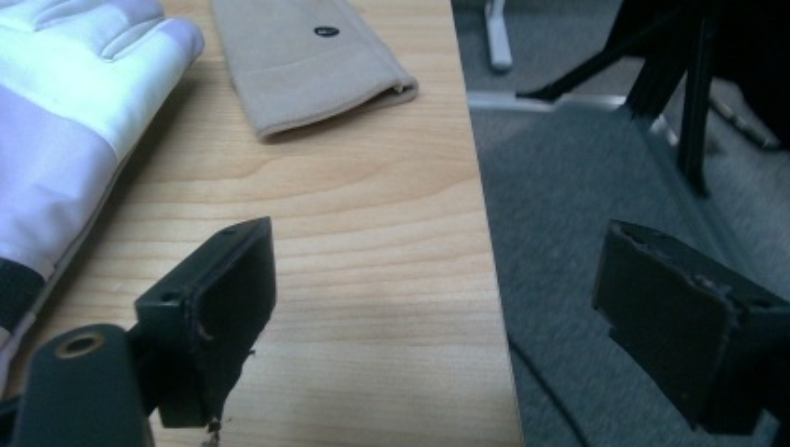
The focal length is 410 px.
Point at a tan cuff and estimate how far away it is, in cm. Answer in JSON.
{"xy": [308, 71], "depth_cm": 21.2}
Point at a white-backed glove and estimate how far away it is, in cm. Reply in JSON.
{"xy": [75, 112], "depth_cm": 14.2}
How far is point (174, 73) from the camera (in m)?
0.18
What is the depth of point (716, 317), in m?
0.06
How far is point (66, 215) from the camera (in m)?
0.13
